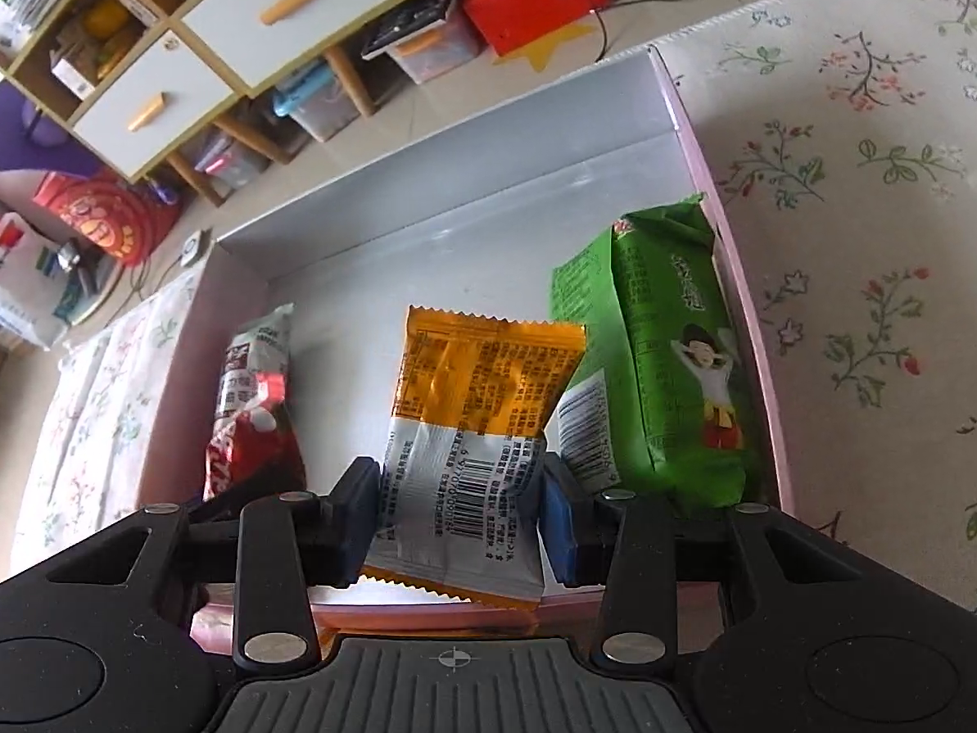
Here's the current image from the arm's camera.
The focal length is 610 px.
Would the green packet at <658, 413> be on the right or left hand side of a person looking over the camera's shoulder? Right.
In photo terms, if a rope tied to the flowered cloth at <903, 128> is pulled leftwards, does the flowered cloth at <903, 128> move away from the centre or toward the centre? Toward the centre.
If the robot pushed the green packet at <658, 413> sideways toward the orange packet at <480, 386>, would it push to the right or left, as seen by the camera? Left.
